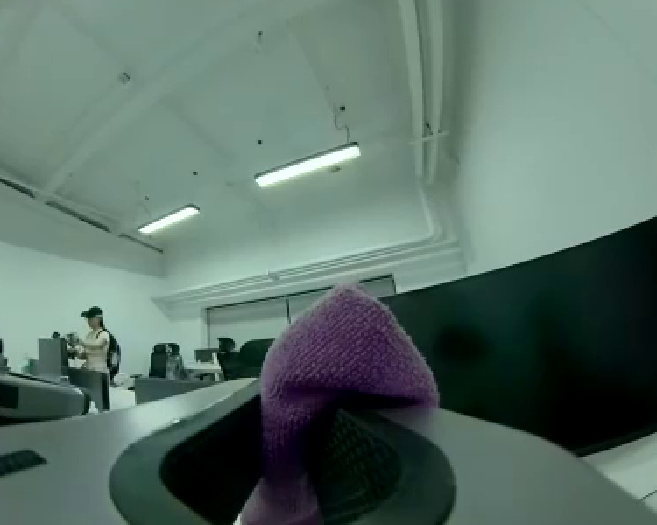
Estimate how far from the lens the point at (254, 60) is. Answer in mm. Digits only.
1973
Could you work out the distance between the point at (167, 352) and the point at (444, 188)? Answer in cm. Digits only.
504.8
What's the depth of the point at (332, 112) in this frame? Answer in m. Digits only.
2.767
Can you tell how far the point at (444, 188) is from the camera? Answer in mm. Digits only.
3652
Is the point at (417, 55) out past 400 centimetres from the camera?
no
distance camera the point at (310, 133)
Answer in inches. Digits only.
119.9
